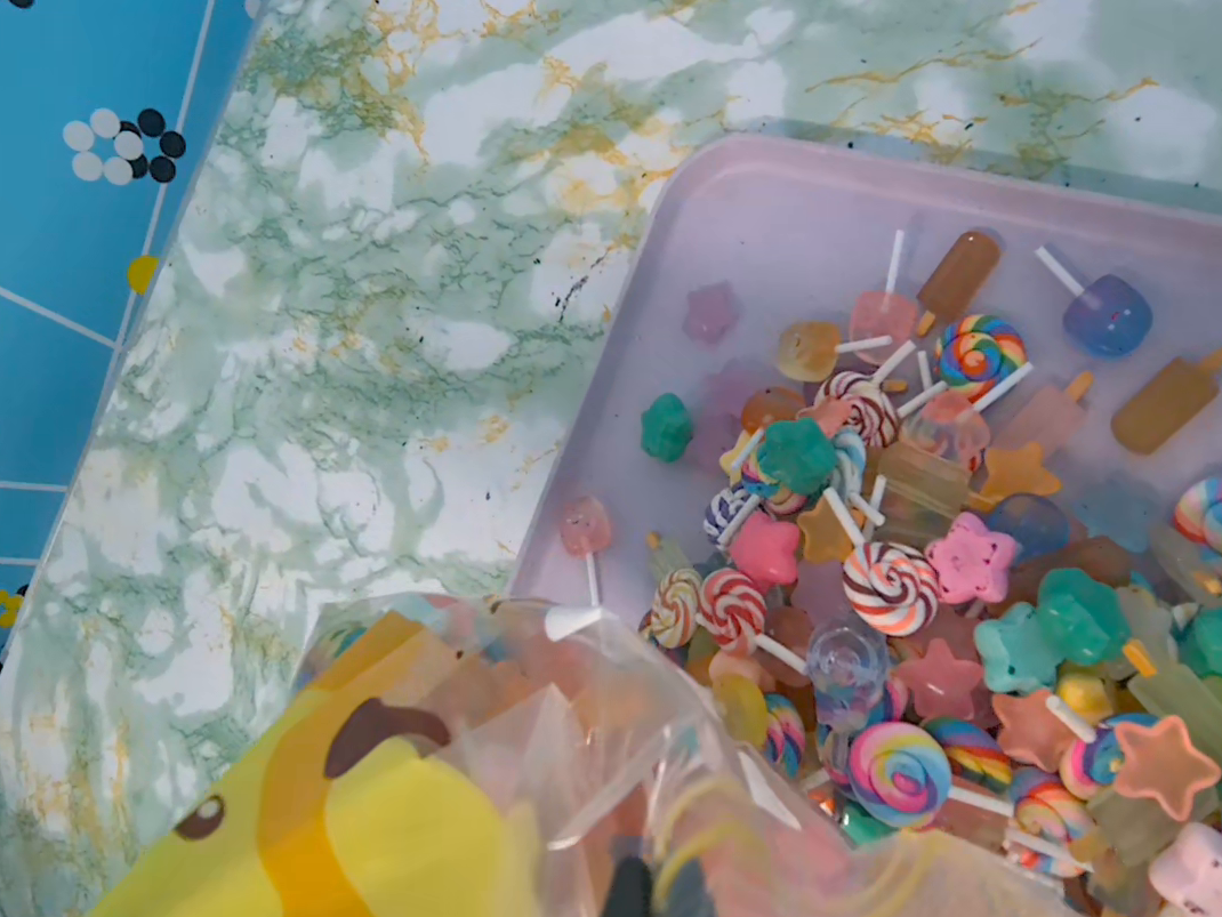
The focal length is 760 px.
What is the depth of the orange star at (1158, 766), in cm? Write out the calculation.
Actual size ≈ 1.8 cm
Endpoints: (1134, 797), (1187, 731)
Apparent size = √((1187 - 1134)² + (797 - 731)²) = 85 px
Distance from the camera = focal length × actual size / apparent size = 760 × 1.8 / 85 = 16.1 cm
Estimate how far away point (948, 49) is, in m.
0.277
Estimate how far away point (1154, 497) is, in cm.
22.3
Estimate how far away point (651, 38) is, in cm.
33.6
